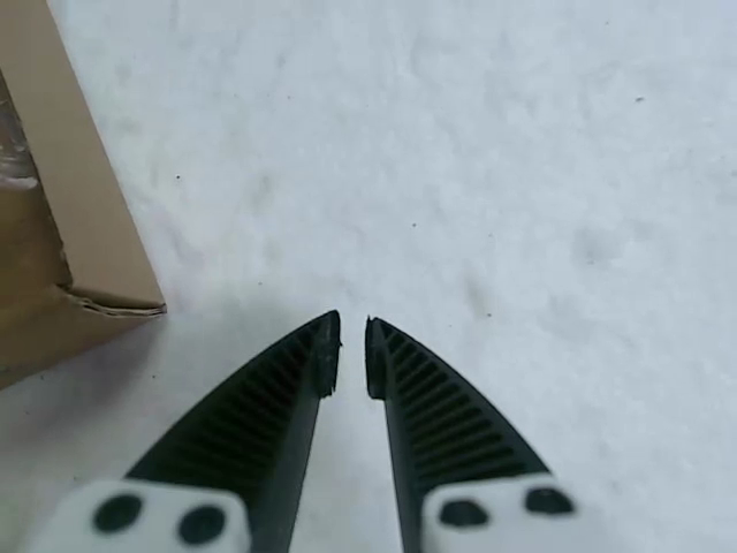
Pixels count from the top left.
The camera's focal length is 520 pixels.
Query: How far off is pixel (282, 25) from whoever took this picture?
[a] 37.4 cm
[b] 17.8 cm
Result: [b]
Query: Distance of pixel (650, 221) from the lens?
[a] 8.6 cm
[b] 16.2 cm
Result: [b]
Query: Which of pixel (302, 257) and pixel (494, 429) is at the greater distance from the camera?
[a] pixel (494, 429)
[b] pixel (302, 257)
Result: [b]
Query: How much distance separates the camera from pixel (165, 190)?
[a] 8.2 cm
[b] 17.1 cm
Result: [b]
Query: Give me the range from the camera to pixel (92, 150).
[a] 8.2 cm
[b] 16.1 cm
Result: [b]
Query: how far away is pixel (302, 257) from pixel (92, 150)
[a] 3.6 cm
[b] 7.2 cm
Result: [b]
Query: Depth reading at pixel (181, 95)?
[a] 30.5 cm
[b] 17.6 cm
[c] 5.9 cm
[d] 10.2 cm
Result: [b]
